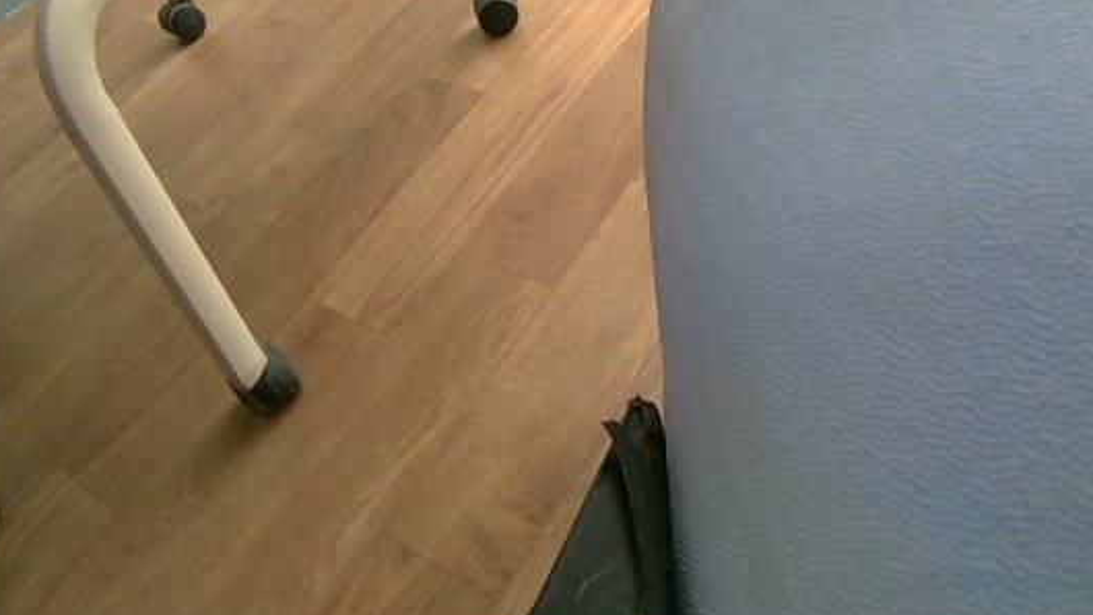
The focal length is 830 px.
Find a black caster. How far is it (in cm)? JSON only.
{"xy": [277, 389], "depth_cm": 68.7}
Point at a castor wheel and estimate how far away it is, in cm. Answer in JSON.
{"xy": [498, 5], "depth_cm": 96.4}
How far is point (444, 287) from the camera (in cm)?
74.4
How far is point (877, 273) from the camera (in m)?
0.064
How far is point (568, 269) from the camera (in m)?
0.728
